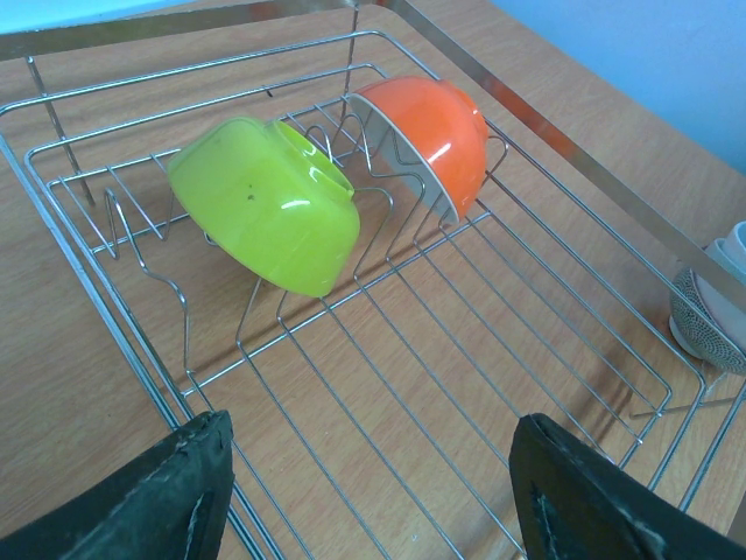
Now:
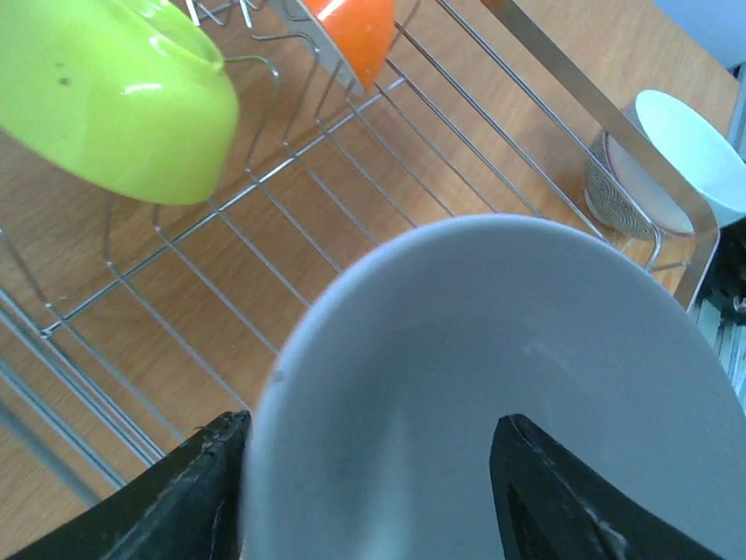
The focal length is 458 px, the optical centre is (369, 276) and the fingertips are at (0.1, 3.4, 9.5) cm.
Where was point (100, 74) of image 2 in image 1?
[273, 192]
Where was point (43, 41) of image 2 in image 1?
[242, 170]
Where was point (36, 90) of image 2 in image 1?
[233, 202]
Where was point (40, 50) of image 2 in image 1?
[239, 176]
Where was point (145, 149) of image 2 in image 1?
[292, 248]
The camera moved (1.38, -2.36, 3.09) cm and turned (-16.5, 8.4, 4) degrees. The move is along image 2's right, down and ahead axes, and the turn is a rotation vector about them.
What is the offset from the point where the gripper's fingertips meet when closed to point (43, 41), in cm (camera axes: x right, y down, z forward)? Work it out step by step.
In image 1: (242, 170)
Lens distortion: small
With the camera's turn undone = (242, 170) rotated by (16.5, -8.4, -4) degrees = (131, 19)
Disparity in x = 131 - 43 = 88 px
Pixels from centre = 131 - 369 = -238 px
Depth = (focal length * move right - pixels from centre * move ahead) / disparity = (458 * 1.38 - (-238) * 3.09) / 88 = (632.04 - (-735.42)) / 88 = 1367.46 / 88 = 15.5 cm
Right of the camera = (x - centre x) * depth / focal length = (43 - 369) * 15.5 / 458 = -11.0 cm
Down from the camera = (y - centre y) * depth / focal length = (41 - 276) * 15.5 / 458 = -8.0 cm
Offset = (right, down, depth) - fingertips = (-11.0, -8.0, 15.5) - (0.1, 3.4, 9.5) = (-11.1, -11.4, 6.0) cm
Between the fingers? no
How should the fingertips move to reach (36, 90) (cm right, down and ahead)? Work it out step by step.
In image 1: (233, 202)
Lens distortion: small
With the camera's turn undone = (233, 202) rotated by (16.5, -8.4, -4) degrees = (127, 60)
Disparity in x = 127 - 36 = 91 px
Pixels from centre = 127 - 369 = -242 px
Depth = (focal length * move right - pixels from centre * move ahead) / disparity = (458 * 1.38 - (-242) * 3.09) / 91 = (632.04 - (-747.78)) / 91 = 1379.82 / 91 = 15.2 cm
Right of the camera ≈ -11.2 cm
Down from the camera ≈ -6.3 cm
Offset = (right, down, depth) - fingertips = (-11.2, -6.3, 15.2) - (0.1, 3.4, 9.5) = (-11.3, -9.7, 5.7) cm
Between the fingers? no
